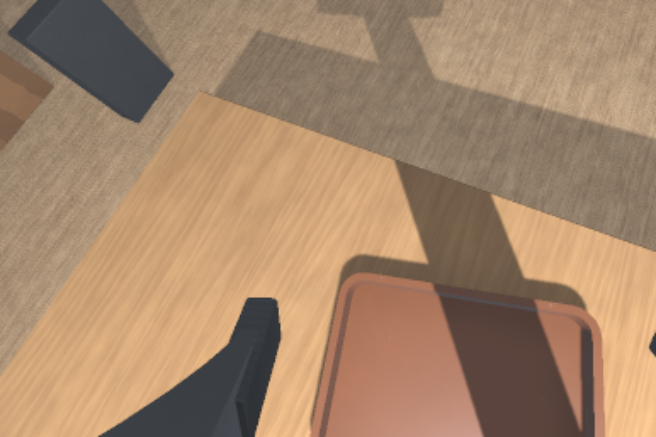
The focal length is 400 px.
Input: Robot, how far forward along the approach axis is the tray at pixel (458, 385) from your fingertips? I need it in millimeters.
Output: Roughly 179 mm.
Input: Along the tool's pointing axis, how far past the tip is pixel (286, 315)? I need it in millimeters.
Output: Roughly 248 mm.
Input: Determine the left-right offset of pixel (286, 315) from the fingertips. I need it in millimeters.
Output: Left: 124 mm.
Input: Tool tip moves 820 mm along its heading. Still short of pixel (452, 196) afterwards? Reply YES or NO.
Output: NO.
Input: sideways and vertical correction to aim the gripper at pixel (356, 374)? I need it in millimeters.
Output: Left: 45 mm / down: 273 mm.
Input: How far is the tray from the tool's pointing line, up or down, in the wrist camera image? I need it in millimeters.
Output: Down: 264 mm.
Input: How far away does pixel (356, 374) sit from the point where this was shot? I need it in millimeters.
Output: Roughly 408 mm.
